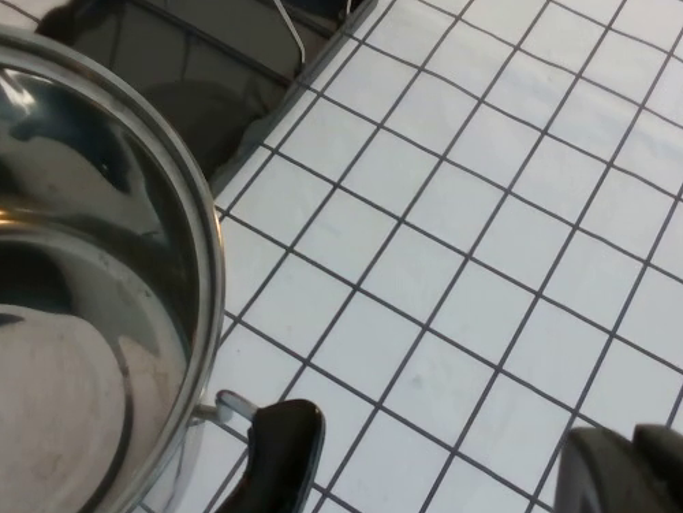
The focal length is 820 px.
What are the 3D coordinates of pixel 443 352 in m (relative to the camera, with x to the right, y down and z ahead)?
(0.051, 0.048, 0.418)

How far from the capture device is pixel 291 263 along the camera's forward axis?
0.436 metres

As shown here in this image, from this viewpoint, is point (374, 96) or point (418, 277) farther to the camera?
point (374, 96)

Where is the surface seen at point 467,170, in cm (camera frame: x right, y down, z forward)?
(7.2, -4.9, 47.6)

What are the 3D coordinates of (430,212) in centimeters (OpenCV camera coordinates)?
(4.9, -2.4, 45.9)

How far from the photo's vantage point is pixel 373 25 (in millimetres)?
525

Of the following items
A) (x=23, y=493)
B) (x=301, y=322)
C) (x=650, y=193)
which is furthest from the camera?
(x=650, y=193)

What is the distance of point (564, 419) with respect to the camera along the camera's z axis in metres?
0.406

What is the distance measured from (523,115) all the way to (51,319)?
292mm

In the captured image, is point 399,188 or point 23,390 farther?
point 399,188

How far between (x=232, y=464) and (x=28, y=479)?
0.093 meters

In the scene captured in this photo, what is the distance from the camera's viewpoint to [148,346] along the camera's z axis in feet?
1.292

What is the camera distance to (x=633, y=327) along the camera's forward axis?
43.4 cm

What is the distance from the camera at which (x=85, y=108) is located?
1.095 feet

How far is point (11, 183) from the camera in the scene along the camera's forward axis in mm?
386

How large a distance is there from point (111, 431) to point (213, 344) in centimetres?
14.7

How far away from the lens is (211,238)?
289mm

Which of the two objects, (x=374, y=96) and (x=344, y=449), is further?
(x=374, y=96)

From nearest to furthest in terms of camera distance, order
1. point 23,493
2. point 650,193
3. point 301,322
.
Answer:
point 23,493 < point 301,322 < point 650,193

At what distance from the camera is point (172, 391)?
38.5 centimetres

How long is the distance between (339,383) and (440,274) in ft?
0.274

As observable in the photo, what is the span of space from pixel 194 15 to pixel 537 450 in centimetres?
33.0

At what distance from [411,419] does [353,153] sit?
160 mm
